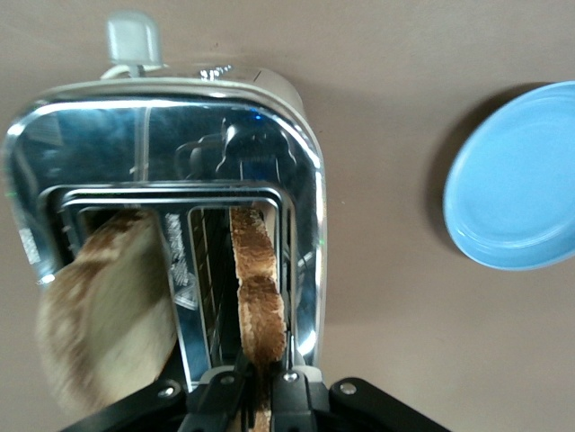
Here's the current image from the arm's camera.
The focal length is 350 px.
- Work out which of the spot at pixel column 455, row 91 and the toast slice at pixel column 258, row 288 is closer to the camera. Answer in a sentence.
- Of the two, the spot at pixel column 455, row 91 and the toast slice at pixel column 258, row 288, the one nearest the camera is the toast slice at pixel column 258, row 288.
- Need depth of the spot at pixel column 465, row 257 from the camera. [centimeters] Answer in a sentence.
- The distance between the camera and the spot at pixel column 465, row 257 comes out to 40.5 cm.
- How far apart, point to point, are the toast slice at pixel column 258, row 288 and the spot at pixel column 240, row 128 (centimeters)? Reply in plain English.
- Straight-line distance, the toast slice at pixel column 258, row 288 to the spot at pixel column 240, row 128: 6.8 cm.
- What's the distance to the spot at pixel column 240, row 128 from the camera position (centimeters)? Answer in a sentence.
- The estimated depth of the spot at pixel column 240, row 128 from the camera is 15.0 cm.
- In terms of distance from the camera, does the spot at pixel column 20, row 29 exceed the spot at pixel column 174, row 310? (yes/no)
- yes
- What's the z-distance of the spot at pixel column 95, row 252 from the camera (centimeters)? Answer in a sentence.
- The spot at pixel column 95, row 252 lies at roughly 16.4 cm from the camera.
